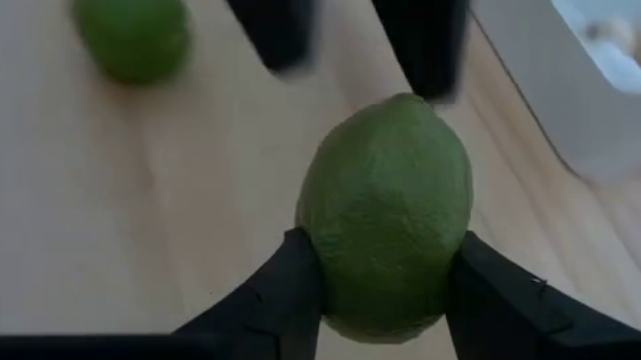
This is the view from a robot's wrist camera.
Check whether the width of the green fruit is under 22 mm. No.
